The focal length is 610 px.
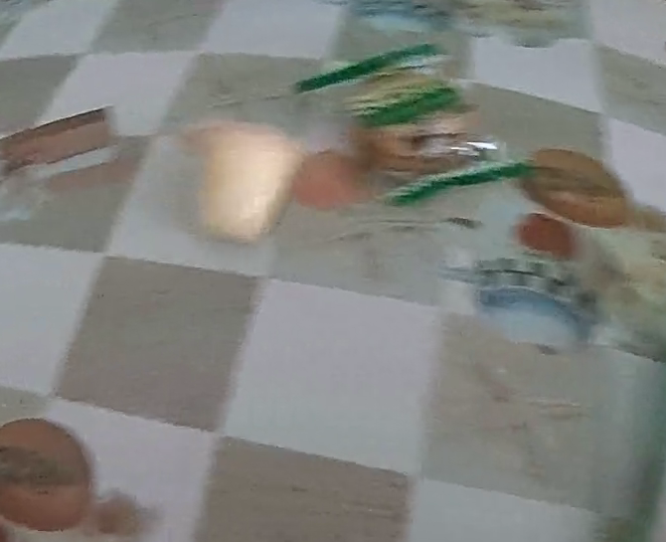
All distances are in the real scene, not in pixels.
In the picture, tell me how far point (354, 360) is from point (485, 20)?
21.0 centimetres

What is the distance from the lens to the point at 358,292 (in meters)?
0.222

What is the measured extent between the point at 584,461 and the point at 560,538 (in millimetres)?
28

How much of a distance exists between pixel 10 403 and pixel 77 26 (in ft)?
0.748

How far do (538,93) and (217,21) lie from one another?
6.58 inches

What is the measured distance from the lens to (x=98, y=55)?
11.80 inches

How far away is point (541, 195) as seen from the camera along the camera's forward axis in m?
0.245

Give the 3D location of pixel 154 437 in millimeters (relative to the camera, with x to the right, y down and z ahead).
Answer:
(-61, 55, 196)

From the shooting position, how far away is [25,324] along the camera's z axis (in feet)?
0.718

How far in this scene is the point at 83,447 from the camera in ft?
0.636

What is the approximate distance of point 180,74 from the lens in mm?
287

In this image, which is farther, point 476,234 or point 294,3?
point 294,3

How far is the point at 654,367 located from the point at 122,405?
19.7cm

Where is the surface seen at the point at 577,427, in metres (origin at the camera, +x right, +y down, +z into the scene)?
(0.086, 0.050, 0.196)

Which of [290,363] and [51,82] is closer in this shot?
[290,363]

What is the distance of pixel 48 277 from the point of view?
0.230 m

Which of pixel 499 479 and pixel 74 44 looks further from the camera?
pixel 74 44

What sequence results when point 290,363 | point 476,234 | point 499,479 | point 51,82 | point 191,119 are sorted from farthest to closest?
point 51,82, point 191,119, point 476,234, point 290,363, point 499,479

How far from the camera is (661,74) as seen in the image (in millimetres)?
291

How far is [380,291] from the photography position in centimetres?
22.2

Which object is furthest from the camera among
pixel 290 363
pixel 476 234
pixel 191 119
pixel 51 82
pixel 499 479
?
pixel 51 82

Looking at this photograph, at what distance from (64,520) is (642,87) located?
332 mm

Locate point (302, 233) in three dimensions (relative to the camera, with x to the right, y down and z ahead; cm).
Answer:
(-1.1, -1.5, 23.5)
